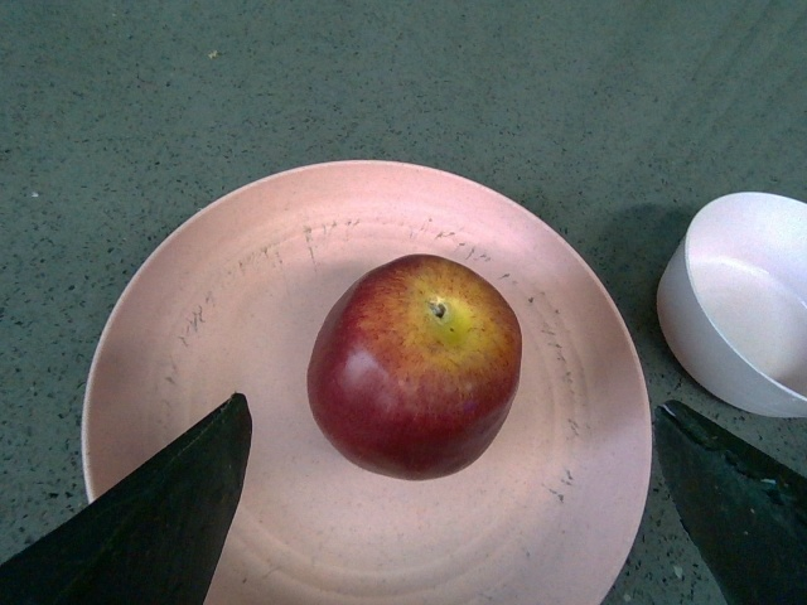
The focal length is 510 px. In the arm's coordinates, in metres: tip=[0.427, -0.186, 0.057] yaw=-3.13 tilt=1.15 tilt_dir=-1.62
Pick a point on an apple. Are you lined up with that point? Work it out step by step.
Apple: pixel (416, 362)
Spot straight below the gripper: (373, 534)
Gap right in the image ≈ 0.002 m
Gap up in the image ≈ 0.035 m
Image right, in the arm's axes = (cos(yaw), sin(yaw)) = (cos(-3.13), sin(-3.13)) = (-1.000, -0.012)
Image up, in the arm's axes = (-sin(yaw), cos(yaw)) = (0.012, -1.000)
Move = gap right · image right + gap up · image up = 0.002 · (-1.000, -0.012) + 0.035 · (0.012, -1.000) = (-0.002, -0.035) m
Goal = tip + move = (0.427, -0.186) + (-0.002, -0.035) = (0.425, -0.221) m
Length of the move = √((-0.002)² + (-0.035)²) = 0.035 m
Lined up (within 0.02 m)? 0.035 ≥ 0.02, so no
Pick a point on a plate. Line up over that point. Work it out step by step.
Plate: pixel (220, 315)
Spot straight below the gripper: (373, 534)
Gap right in the image ≈ -0.076 m
Gap up in the image ≈ 0.088 m
Image right, in the arm's axes = (cos(yaw), sin(yaw)) = (cos(-3.13), sin(-3.13)) = (-1.000, -0.012)
Image up, in the arm's axes = (-sin(yaw), cos(yaw)) = (0.012, -1.000)
Move = gap right · image right + gap up · image up = -0.076 · (-1.000, -0.012) + 0.088 · (0.012, -1.000) = (0.077, -0.087) m
Goal = tip + move = (0.427, -0.186) + (0.077, -0.087) = (0.504, -0.273) m
Length of the move = √(0.077² + (-0.087)²) = 0.116 m
Already lined up (within 0.02 m)? 0.116 ≥ 0.02, so no
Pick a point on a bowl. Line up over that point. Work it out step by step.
Bowl: pixel (733, 289)
Spot straight below the gripper: (373, 534)
Gap right in the image ≈ 0.200 m
Gap up in the image ≈ 0.137 m
Image right, in the arm's axes = (cos(yaw), sin(yaw)) = (cos(-3.13), sin(-3.13)) = (-1.000, -0.012)
Image up, in the arm's axes = (-sin(yaw), cos(yaw)) = (0.012, -1.000)
Move = gap right · image right + gap up · image up = 0.200 · (-1.000, -0.012) + 0.137 · (0.012, -1.000) = (-0.198, -0.139) m
Goal = tip + move = (0.427, -0.186) + (-0.198, -0.139) = (0.229, -0.325) m
Length of the move = √((-0.198)² + (-0.139)²) = 0.242 m
Already lined up (within 0.02 m)? 0.242 ≥ 0.02, so no
